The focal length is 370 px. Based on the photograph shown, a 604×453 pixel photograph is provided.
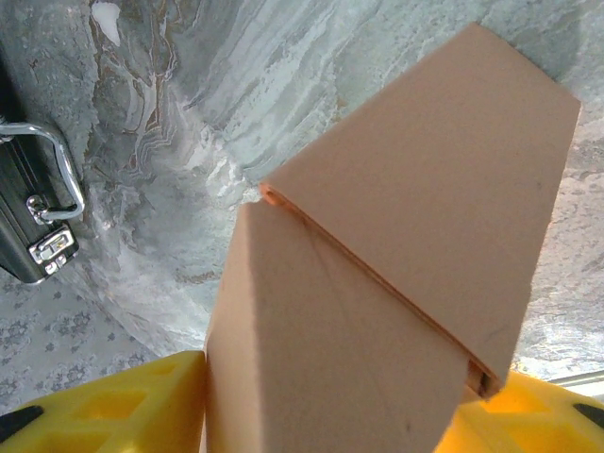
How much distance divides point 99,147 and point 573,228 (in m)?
0.283

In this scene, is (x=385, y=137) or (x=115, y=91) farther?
(x=115, y=91)

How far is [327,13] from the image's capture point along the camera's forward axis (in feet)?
0.423

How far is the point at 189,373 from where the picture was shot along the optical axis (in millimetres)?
79

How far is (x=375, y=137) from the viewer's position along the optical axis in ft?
0.253

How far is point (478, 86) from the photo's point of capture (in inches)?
3.73

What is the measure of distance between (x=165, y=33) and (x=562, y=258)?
0.197 meters

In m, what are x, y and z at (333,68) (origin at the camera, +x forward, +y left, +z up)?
(0.141, -0.012, 0.061)

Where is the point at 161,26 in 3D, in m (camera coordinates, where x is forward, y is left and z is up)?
(0.168, 0.065, 0.092)

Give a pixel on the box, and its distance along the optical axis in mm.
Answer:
(378, 283), 64 mm

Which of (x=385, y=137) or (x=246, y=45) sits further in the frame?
(x=246, y=45)

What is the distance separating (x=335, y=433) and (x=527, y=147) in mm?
79

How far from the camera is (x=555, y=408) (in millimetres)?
62

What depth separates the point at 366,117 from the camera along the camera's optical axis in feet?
0.259

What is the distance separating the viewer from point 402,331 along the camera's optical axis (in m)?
0.061

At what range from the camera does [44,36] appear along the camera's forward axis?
8.36 inches

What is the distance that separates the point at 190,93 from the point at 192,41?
0.091ft

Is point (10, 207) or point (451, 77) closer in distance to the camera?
point (451, 77)
